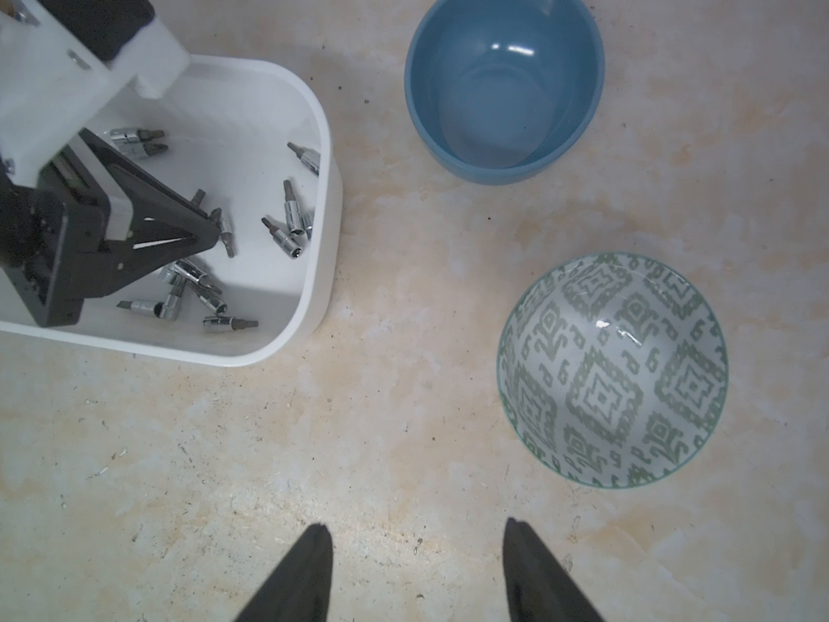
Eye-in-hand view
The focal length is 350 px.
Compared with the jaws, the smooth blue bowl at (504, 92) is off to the right.
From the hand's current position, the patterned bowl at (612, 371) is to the right.
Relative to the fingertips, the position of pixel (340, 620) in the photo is lower.
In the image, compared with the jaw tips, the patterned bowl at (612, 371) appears higher.
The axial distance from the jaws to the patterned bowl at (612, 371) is 12.8cm.
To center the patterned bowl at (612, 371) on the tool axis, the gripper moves 12.3cm right and 3.8cm down.
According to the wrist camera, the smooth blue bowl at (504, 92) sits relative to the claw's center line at 11.5cm up.
